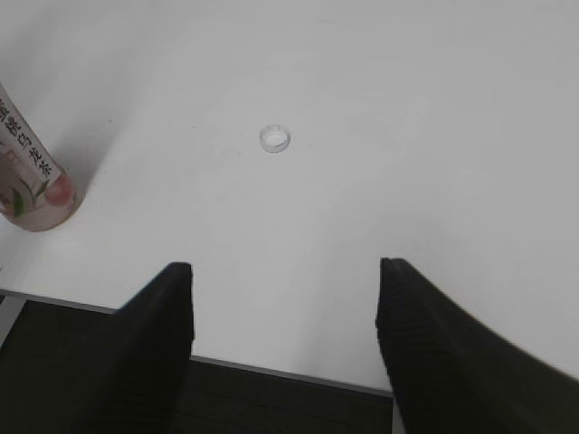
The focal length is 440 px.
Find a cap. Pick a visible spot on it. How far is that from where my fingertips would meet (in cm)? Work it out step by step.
Where the fingertips would meet: pixel (287, 293), depth: about 12.1 cm
Cap: pixel (274, 137), depth: about 47.0 cm
Forward = object depth - fingertip depth = 47.0 - 12.1 = 34.9 cm
Right of the fingertips: about -1.7 cm
Down from the fingertips: about -9.2 cm
Total distance = sqrt(forward^2 + right^2 + down^2) = sqrt(34.9^2 + (-1.7)^2 + (-9.2)^2) = 36.1 cm
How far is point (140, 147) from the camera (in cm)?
47.0
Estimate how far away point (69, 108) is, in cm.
50.9
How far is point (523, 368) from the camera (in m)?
0.07
